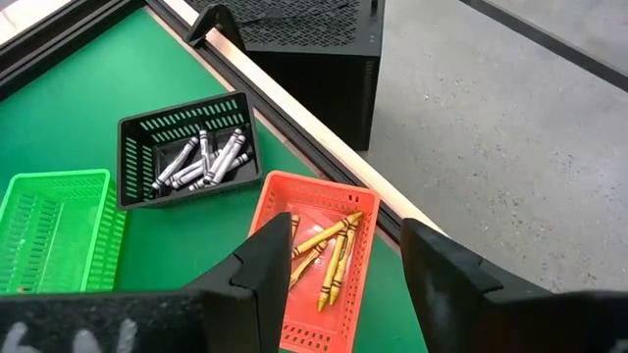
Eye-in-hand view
In the end effector's own frame, reaching the orange bin near x=314, y=265 takes a move of 0.01 m to the left, 0.15 m down and 0.18 m forward.
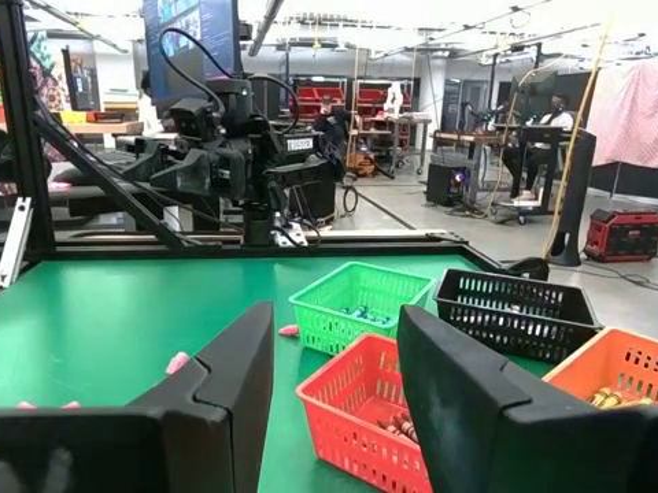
In the end effector's own frame, reaching the red bin near x=365, y=397 takes a move of 0.06 m to the right, 0.23 m down and 0.26 m forward.
